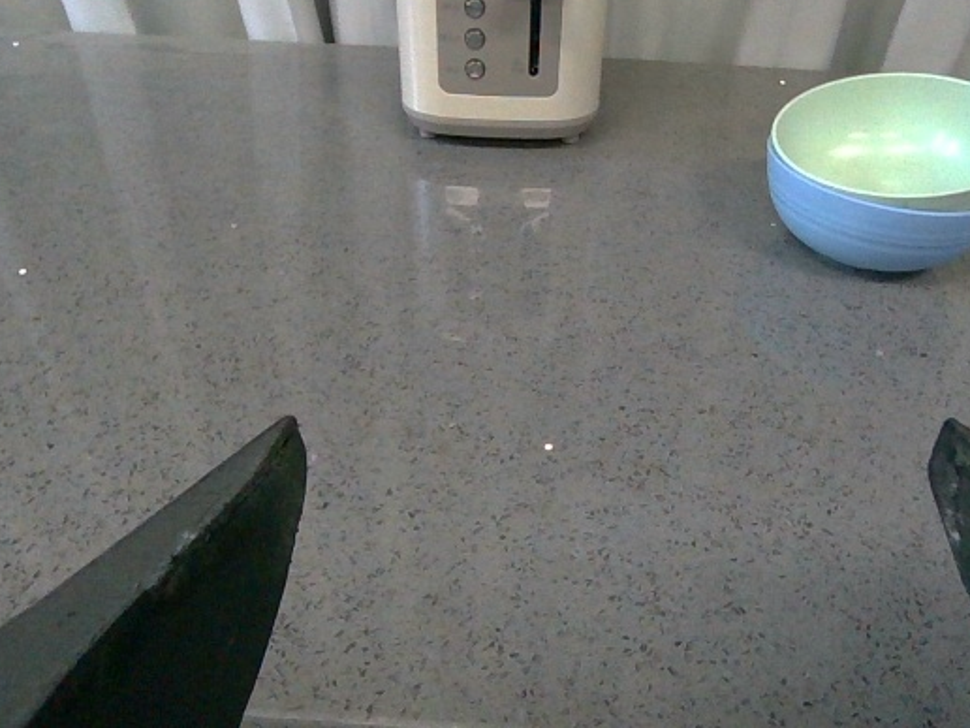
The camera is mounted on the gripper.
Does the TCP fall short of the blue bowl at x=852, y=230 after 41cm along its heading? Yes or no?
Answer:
No
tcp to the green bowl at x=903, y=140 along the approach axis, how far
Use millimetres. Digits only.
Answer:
368
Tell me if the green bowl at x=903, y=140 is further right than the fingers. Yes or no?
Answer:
Yes
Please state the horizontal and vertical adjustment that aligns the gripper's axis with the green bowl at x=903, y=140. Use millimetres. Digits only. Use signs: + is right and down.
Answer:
[216, 83]
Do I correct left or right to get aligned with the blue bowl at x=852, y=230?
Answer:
right
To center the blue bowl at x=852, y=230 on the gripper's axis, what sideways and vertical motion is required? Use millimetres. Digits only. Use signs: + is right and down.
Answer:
[152, 98]
